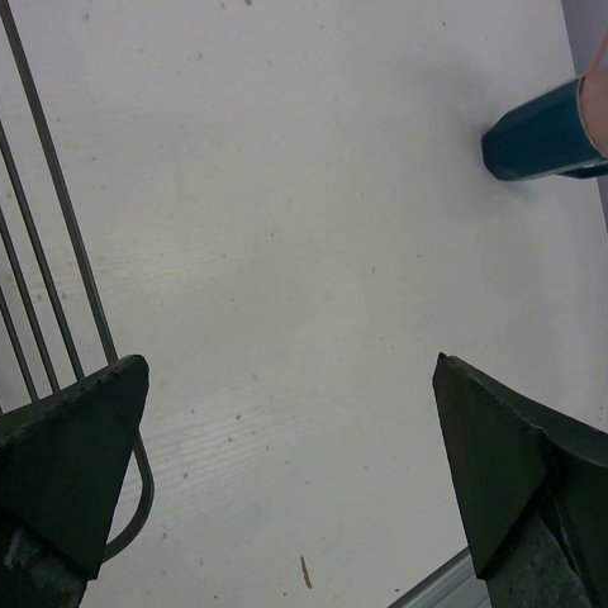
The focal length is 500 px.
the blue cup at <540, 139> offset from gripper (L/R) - 231 millimeters right
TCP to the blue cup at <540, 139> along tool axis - 356 millimeters
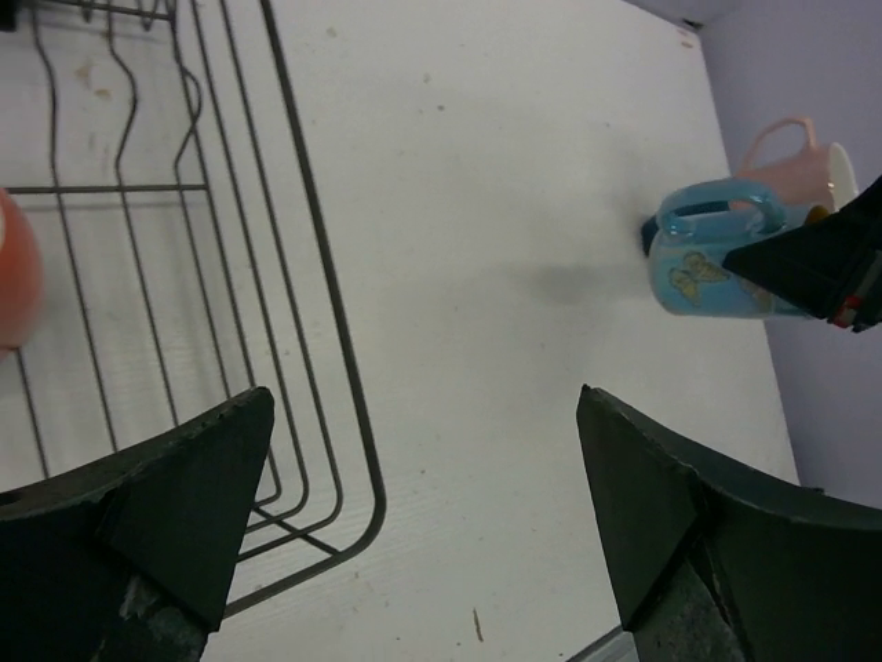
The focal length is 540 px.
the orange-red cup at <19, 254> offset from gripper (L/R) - 152 millimeters left
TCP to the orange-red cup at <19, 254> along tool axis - 75 millimeters
